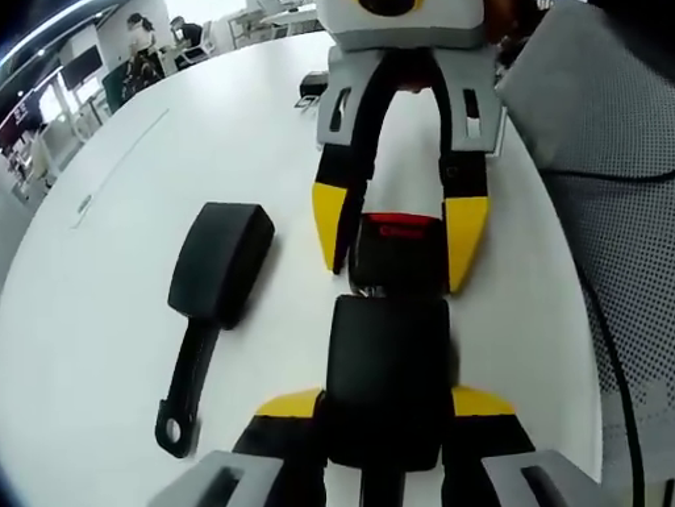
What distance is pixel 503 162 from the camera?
19.9 cm

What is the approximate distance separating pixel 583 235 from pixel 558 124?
12.5 centimetres

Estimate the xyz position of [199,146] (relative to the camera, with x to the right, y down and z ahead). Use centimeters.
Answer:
(-17.0, -12.5, 28.8)

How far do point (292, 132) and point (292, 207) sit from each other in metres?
0.111

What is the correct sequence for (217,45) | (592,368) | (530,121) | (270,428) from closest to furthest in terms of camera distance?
(270,428), (592,368), (530,121), (217,45)

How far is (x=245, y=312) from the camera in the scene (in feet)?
0.511

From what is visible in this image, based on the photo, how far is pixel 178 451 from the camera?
4.22 inches

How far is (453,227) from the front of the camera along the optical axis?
0.404 ft

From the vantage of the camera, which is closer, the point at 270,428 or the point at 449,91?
the point at 270,428

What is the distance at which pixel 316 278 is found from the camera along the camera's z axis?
0.162 metres

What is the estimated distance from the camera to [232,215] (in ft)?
0.524

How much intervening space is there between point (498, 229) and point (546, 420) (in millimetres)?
123

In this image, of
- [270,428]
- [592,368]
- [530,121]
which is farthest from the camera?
[530,121]

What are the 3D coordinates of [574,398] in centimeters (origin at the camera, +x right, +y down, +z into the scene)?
(12.2, 7.8, 9.2)

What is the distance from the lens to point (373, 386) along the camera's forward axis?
0.093 metres

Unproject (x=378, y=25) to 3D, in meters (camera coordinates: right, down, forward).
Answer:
(0.014, -0.111, 0.101)

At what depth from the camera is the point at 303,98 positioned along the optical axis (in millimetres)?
295

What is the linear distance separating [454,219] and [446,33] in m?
0.095

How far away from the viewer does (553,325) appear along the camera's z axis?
0.118 m

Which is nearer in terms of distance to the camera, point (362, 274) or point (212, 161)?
point (362, 274)

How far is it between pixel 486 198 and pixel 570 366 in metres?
0.106

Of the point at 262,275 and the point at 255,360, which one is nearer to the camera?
the point at 255,360

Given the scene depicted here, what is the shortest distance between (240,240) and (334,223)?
0.178 feet
